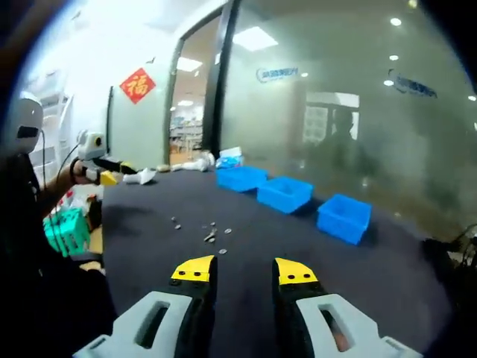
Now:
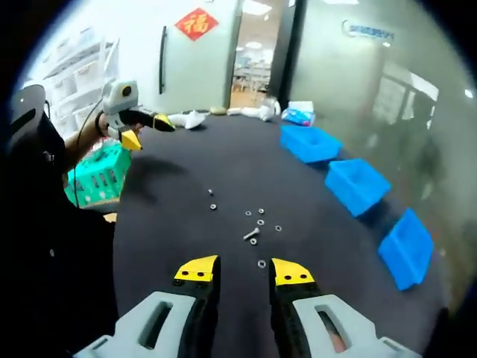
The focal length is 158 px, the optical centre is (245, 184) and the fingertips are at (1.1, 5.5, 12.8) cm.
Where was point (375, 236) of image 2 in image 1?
[311, 221]
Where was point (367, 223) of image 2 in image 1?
[301, 216]
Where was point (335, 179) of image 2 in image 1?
[265, 193]
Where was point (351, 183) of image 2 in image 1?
[280, 192]
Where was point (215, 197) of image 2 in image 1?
[177, 222]
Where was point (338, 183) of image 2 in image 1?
[268, 195]
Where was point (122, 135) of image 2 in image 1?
[101, 174]
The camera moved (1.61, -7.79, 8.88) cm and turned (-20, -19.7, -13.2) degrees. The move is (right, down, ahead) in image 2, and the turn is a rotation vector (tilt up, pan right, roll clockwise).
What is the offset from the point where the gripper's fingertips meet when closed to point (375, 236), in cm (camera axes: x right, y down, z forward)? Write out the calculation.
In image 1: (311, 221)
Lens distortion: too large to triangulate
Depth by eye ≈ 22.3 cm
Right of the camera ≈ 25.7 cm
Down from the camera ≈ 10.3 cm
Offset = (right, down, depth) − fingertips = (25.7, 10.3, 22.3) − (1.1, 5.5, 12.8) = (24.6, 4.8, 9.5) cm
Would closing now pinch that exact spot? no
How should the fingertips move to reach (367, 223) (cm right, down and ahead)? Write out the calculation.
In image 1: (301, 216)
Lens distortion: too large to triangulate
Depth by eye ≈ 24.7 cm
Right of the camera ≈ 24.9 cm
Down from the camera ≈ 8.0 cm
Offset = (right, down, depth) − fingertips = (24.9, 8.0, 24.7) − (1.1, 5.5, 12.8) = (23.8, 2.5, 11.9) cm
Would closing now pinch that exact spot? no
